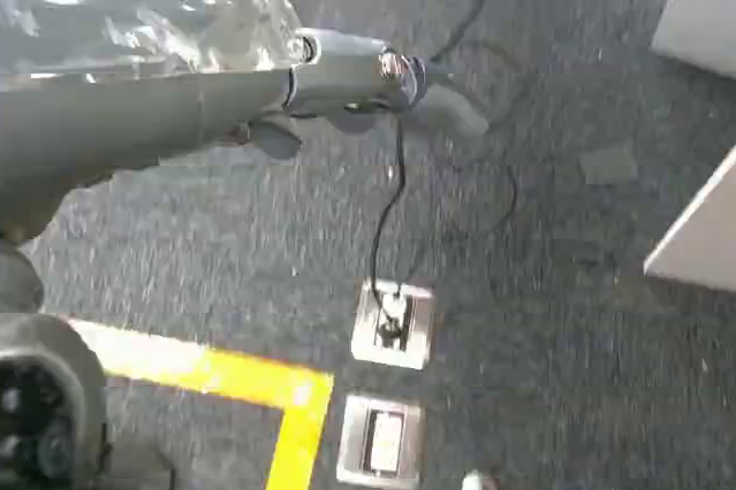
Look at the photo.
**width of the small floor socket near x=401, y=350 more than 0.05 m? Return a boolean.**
True

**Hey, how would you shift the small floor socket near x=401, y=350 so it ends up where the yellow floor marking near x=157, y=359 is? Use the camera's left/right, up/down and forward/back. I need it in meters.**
0.376 m to the left, then 0.003 m down, then 0.083 m back.

